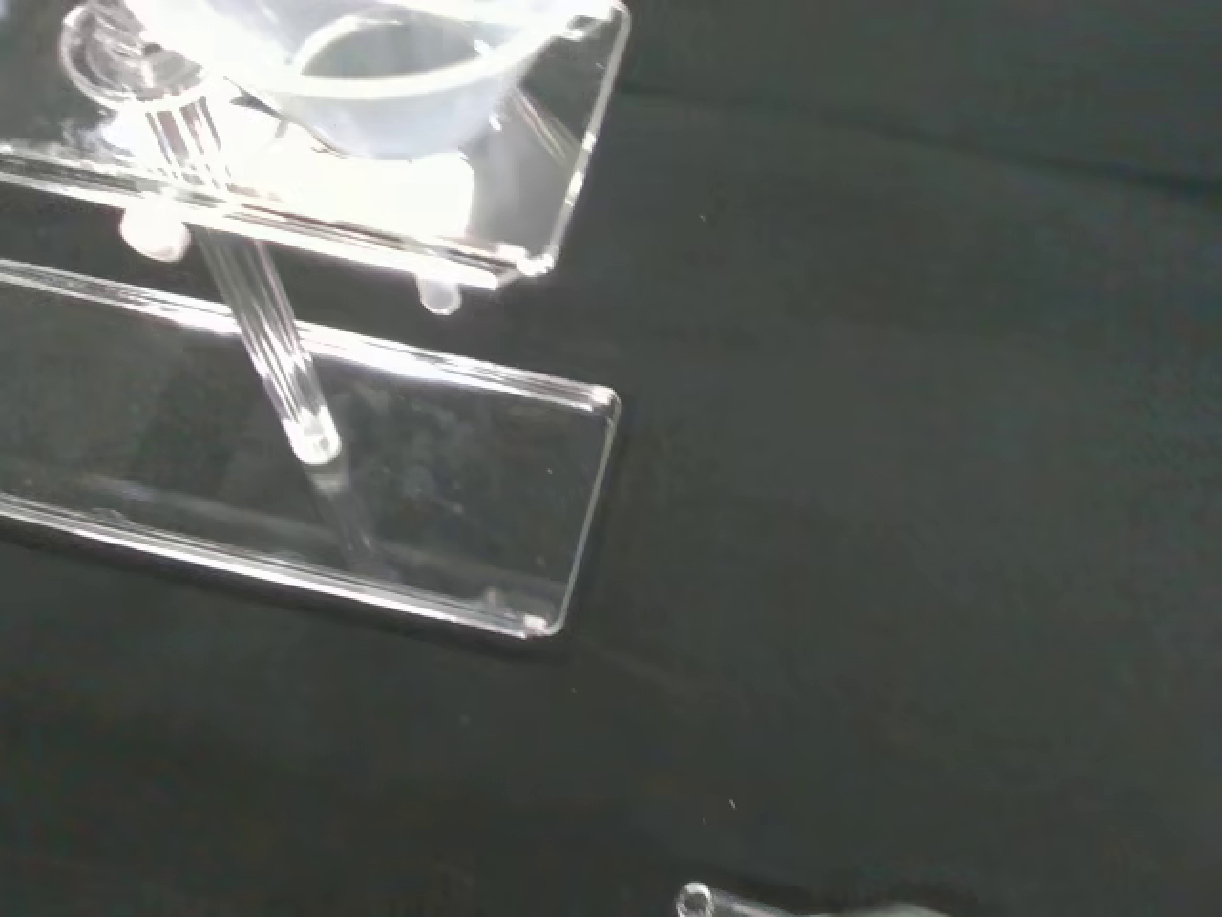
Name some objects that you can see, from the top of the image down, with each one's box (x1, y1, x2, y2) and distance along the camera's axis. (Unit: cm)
clear acrylic stand: [0, 0, 628, 638], 41.8 cm
clear plastic funnel: [128, 0, 579, 159], 25.9 cm
clear glass tube: [147, 97, 342, 466], 32.2 cm

